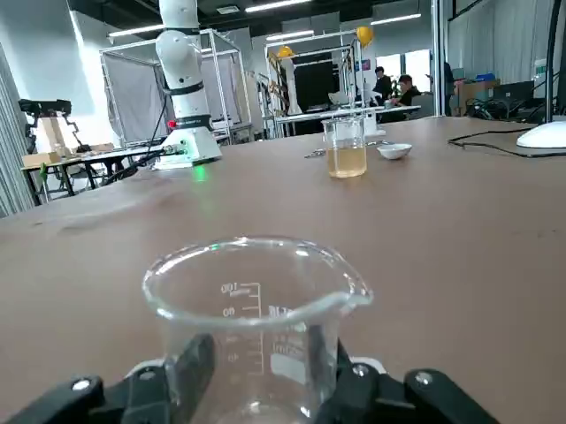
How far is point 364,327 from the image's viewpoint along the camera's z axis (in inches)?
7.82

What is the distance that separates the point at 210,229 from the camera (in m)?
0.42

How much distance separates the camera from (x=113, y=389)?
0.11 m

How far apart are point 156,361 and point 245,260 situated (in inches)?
2.21

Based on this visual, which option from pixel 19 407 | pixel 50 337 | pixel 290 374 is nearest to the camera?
pixel 290 374

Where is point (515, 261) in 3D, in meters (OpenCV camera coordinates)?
(0.167, 0.035, 0.246)

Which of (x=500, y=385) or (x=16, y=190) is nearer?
(x=500, y=385)

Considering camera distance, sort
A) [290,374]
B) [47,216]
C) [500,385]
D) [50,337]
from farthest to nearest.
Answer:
[47,216] → [50,337] → [500,385] → [290,374]

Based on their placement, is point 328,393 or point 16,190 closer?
point 328,393

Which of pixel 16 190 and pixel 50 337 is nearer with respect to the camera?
pixel 50 337

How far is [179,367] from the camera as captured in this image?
0.10 meters

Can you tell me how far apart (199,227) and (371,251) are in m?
0.23

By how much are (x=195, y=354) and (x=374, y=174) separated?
1.784 ft

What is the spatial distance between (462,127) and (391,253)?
0.96m

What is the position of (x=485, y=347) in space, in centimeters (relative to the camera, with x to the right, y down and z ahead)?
(10.1, 6.7, 16.9)

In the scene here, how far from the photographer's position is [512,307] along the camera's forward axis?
0.20 meters

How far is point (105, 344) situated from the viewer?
216mm

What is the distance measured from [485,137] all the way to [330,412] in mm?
906

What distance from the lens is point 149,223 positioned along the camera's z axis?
1.601 ft

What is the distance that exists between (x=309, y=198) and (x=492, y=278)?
29.8 cm

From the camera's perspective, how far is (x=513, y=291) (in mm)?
212

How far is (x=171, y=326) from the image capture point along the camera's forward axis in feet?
0.34

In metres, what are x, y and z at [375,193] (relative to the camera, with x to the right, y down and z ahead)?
(0.128, -0.029, 0.483)
